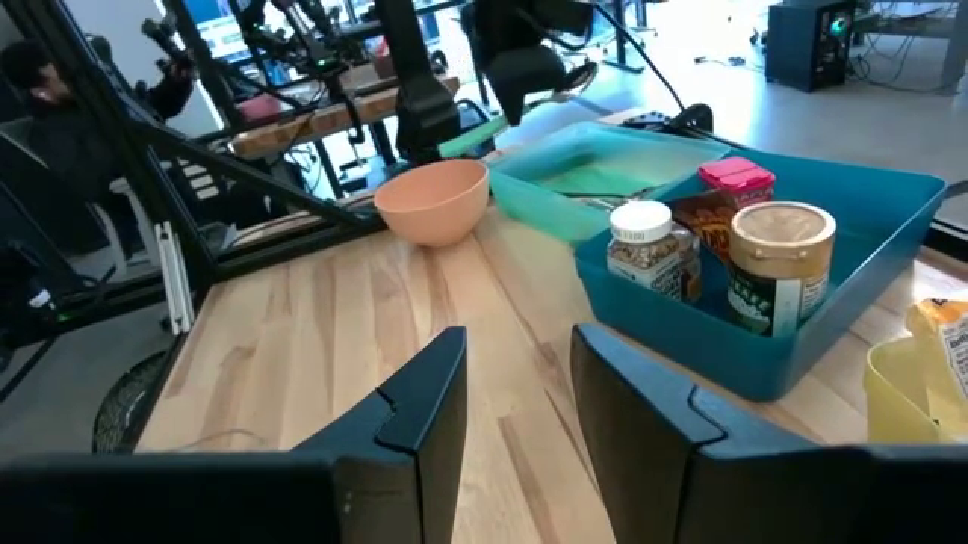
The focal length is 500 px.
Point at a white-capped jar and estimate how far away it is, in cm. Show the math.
Pixel: (642, 250)
Endpoints: (609, 245), (698, 252)
Size in the image = √((698 − 609)² + (252 − 245)²) = 89 px
Real size ≈ 7.0 cm
Depth = focal length × real size / size in the image = 500 × 7.0 / 89 = 39.3 cm
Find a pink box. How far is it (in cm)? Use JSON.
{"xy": [737, 177], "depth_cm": 43.6}
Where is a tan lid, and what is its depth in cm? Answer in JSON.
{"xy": [781, 265], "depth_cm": 29.9}
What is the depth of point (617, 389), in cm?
7.8
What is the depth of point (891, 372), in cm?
27.1
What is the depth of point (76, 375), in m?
2.255
